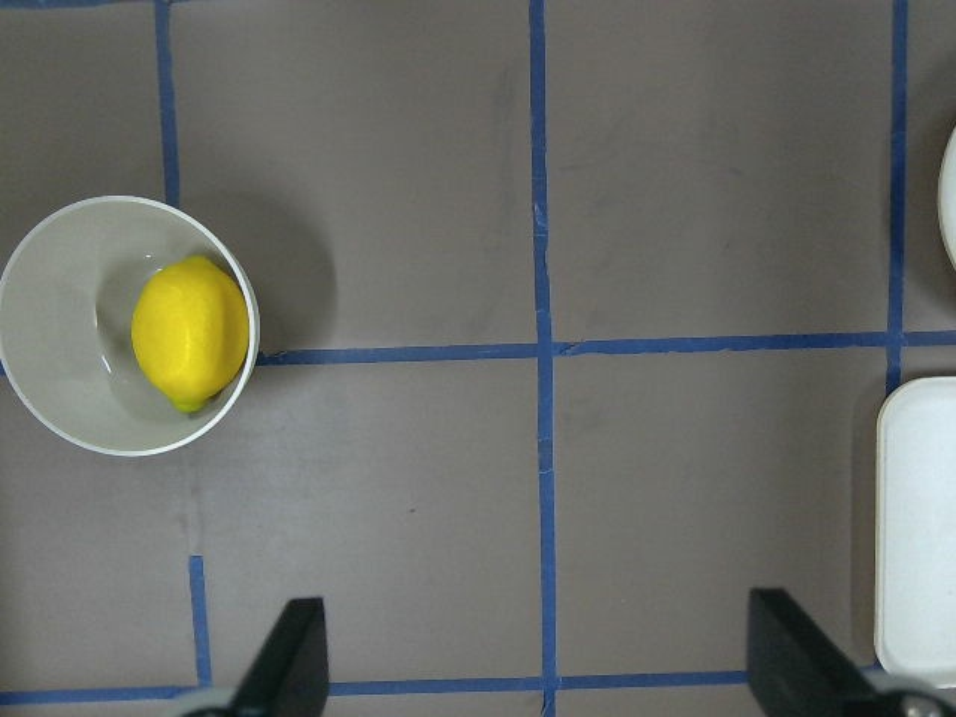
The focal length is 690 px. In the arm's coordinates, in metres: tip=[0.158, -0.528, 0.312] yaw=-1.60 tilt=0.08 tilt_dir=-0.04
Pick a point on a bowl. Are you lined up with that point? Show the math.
Bowl: at (75, 277)
Where the gripper would land: (500, 426)
Error right in the image: about -0.264 m
Error up in the image: about 0.104 m
Image right, in the arm's axes = (cos(yaw), sin(yaw)) = (cos(-1.60), sin(-1.60)) = (-0.029, -1.000)
Image up, in the arm's axes = (-sin(yaw), cos(yaw)) = (1.000, -0.029)
Move = error right * image right + error up * image up = -0.264 * (-0.029, -1.000) + 0.104 * (1.000, -0.029) = (0.112, 0.261) m
Target = tip + move = (0.158, -0.528) + (0.112, 0.261) = (0.270, -0.267) m
Length of the move = sqrt(0.112^2 + 0.261^2) = 0.284 m
Lined up (within 0.02 m)? 0.284 >= 0.02, so no
